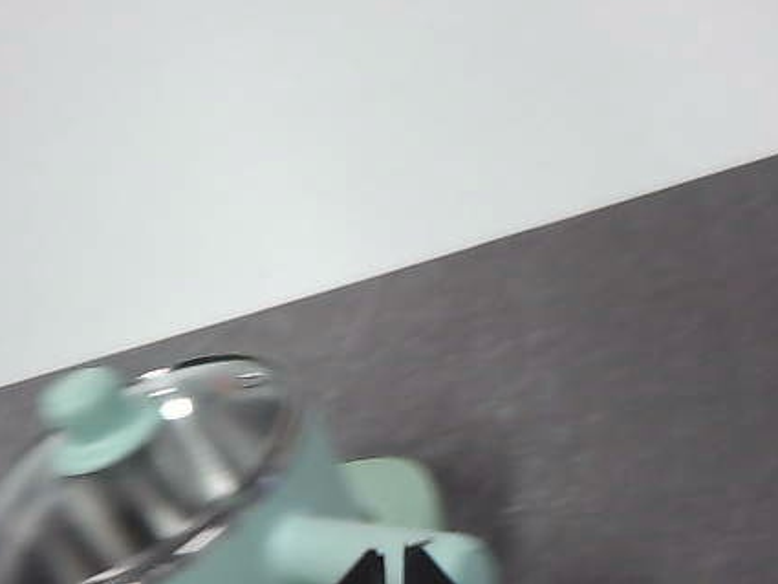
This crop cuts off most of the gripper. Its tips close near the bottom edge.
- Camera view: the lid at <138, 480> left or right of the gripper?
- Left.
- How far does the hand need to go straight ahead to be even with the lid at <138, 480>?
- Looks like 19 cm.
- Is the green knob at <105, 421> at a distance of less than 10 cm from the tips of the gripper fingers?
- no
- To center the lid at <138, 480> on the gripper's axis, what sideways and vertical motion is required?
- To line the gripper up with the lid at <138, 480> in its own frame, it should move 10 cm to the left and 9 cm down.
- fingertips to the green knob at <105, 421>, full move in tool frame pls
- Move 11 cm to the left, 6 cm down and 20 cm forward.
